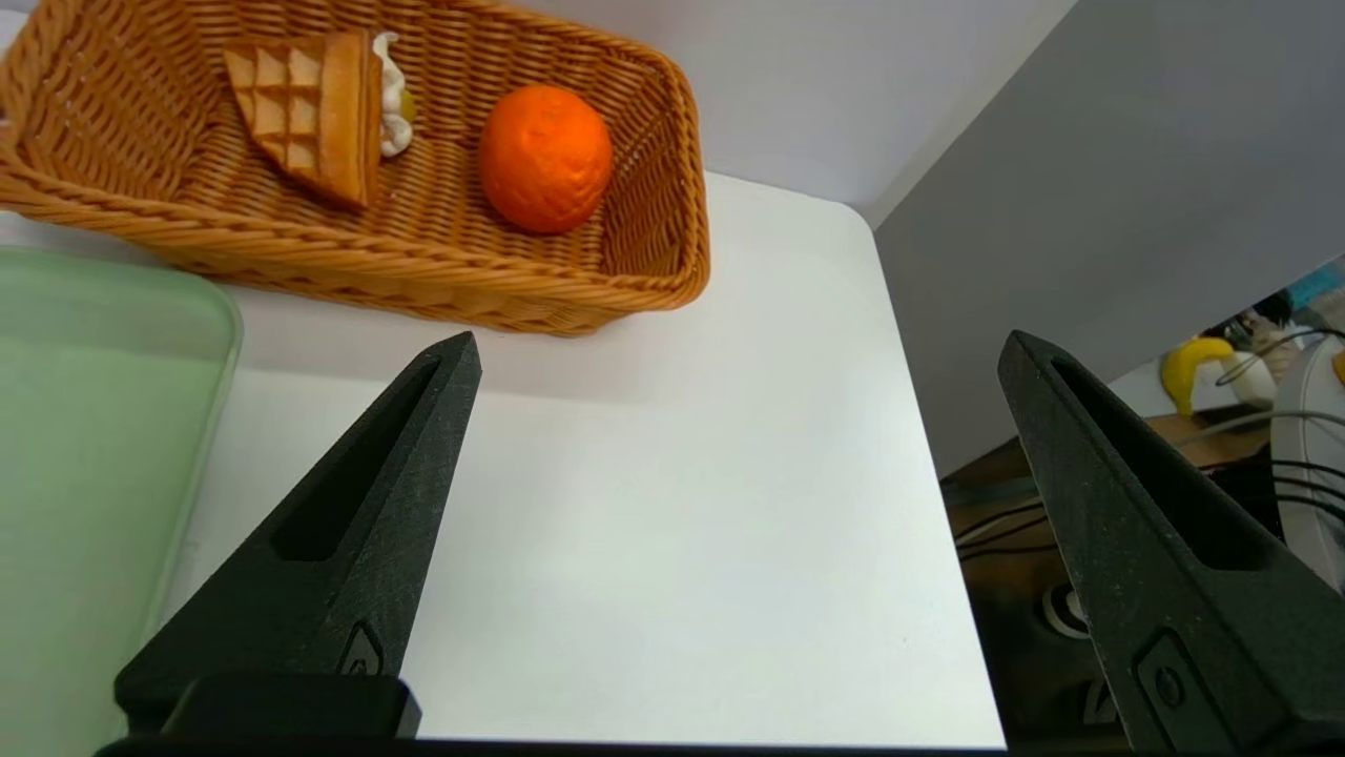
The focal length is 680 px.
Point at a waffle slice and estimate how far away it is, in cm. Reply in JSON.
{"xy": [306, 80], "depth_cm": 33.7}
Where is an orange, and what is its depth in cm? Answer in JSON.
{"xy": [543, 135], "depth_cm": 35.4}
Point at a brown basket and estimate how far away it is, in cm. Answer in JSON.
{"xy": [132, 161], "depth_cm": 31.8}
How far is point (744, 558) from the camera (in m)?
0.366
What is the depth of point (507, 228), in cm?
40.7
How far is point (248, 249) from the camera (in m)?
0.266
